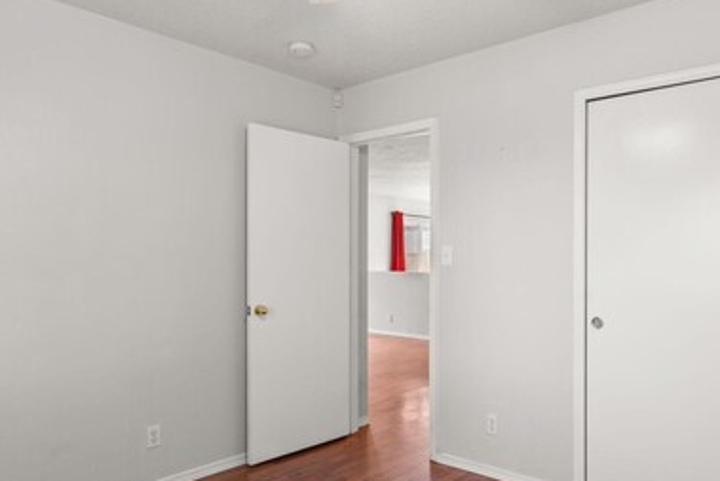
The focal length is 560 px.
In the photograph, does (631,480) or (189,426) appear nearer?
(631,480)

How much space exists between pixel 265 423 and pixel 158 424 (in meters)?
0.59

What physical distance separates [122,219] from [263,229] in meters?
0.76

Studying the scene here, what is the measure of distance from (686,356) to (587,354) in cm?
48

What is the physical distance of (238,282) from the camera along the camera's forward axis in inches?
140

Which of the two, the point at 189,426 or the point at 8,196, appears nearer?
the point at 8,196

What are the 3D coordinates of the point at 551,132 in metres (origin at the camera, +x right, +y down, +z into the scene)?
(1.02, -0.57, 2.85)

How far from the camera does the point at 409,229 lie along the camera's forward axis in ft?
31.3

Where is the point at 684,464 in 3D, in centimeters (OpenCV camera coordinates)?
(148, 102, 235)

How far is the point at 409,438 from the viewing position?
3842mm

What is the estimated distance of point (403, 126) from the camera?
3613mm

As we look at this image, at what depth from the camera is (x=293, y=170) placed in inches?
144

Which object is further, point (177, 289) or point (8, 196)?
point (177, 289)

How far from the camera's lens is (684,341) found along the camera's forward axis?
7.74 ft

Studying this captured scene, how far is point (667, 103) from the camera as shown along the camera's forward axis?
7.98ft

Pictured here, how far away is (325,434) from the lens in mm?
3792

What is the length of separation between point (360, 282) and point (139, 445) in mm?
1679

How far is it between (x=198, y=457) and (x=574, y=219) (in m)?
2.47

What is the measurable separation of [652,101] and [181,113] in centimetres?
249

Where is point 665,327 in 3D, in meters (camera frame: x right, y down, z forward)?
(1.42, 0.40, 2.42)

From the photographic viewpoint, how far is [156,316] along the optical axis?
3.21m
